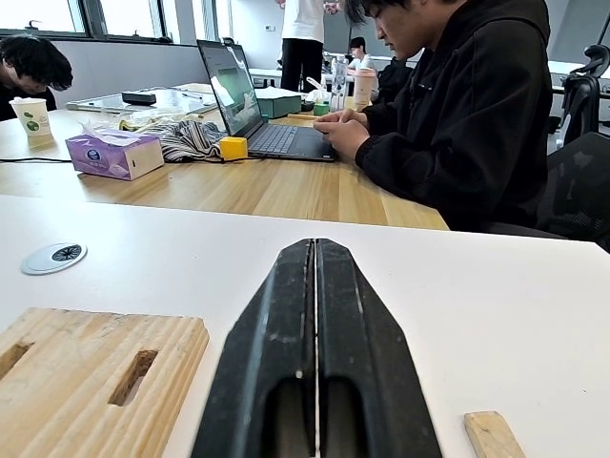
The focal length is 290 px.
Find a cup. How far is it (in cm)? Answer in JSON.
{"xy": [30, 110], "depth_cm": 69.9}
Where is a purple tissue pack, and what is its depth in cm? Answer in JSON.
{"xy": [111, 157], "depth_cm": 51.0}
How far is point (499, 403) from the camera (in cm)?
21.2
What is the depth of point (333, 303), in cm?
6.4
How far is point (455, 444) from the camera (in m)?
0.185
